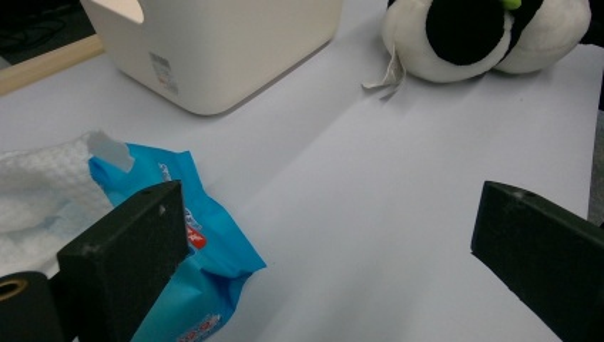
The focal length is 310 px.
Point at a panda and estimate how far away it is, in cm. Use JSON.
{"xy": [453, 39], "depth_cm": 30.2}
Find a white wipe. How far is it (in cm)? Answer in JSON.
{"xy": [32, 217], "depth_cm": 12.5}
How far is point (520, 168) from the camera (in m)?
0.28
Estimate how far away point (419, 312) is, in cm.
19.6
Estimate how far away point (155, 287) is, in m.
0.08
